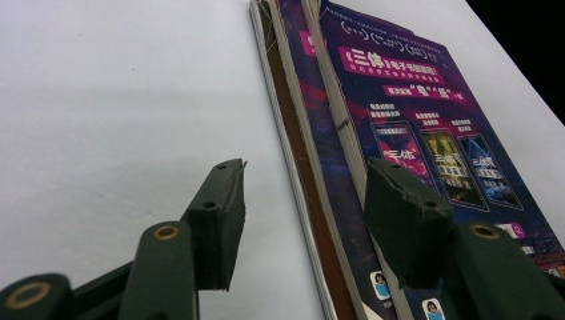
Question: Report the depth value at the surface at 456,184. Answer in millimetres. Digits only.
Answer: 201

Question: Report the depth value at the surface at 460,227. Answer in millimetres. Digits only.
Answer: 69

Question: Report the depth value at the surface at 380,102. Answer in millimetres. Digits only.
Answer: 208

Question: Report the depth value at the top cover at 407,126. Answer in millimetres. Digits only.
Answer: 209

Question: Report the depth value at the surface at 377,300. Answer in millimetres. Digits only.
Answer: 139

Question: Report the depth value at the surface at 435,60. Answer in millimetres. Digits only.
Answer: 285

